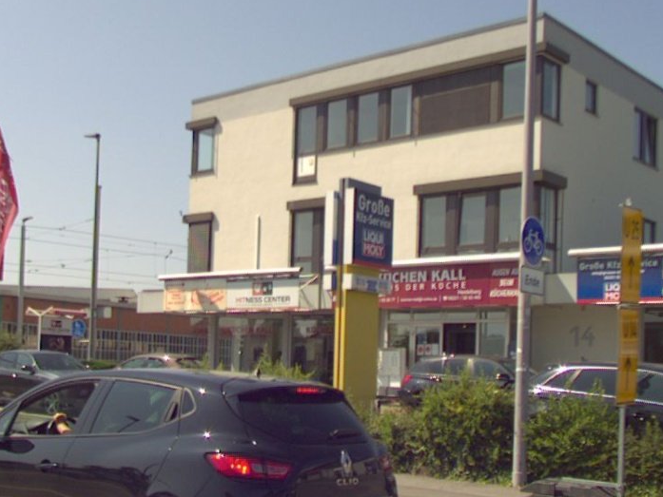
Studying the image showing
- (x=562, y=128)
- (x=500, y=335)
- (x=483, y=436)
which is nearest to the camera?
(x=483, y=436)

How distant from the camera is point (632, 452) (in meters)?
11.4

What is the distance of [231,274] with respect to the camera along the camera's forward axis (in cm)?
3390

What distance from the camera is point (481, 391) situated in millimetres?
12751

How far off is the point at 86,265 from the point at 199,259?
4716 mm

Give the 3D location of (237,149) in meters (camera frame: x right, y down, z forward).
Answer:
(-3.45, -3.46, 34.36)

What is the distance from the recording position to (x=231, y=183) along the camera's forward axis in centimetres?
3438

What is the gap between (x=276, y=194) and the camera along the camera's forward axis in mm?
32952

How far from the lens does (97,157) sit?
1246 inches

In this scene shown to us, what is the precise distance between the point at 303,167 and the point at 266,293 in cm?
509

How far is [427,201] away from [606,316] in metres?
7.57

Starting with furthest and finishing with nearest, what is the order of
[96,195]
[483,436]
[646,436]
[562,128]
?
[96,195]
[562,128]
[483,436]
[646,436]

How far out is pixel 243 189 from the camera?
33.9 meters

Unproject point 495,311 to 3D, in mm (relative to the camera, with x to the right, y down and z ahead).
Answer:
(4264, 1671, 26130)

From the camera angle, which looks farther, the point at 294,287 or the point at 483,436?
the point at 294,287

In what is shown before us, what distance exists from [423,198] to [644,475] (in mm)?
18370

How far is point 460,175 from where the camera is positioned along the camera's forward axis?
28.7 metres

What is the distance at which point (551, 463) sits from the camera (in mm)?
11573

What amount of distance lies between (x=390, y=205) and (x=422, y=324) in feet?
39.4

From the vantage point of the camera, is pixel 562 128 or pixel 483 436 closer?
pixel 483 436

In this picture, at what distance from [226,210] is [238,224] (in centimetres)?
82

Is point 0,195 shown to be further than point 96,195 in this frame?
No

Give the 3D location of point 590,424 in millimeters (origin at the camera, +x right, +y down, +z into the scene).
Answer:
(2987, 2021, 11513)
